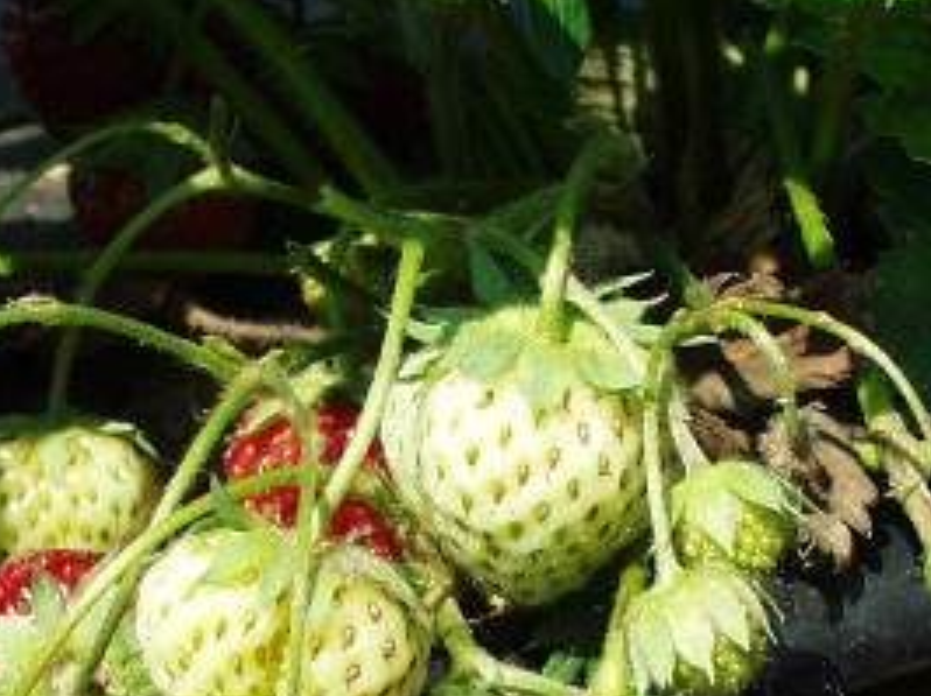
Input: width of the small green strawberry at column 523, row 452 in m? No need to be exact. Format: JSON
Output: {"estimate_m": 0.03}
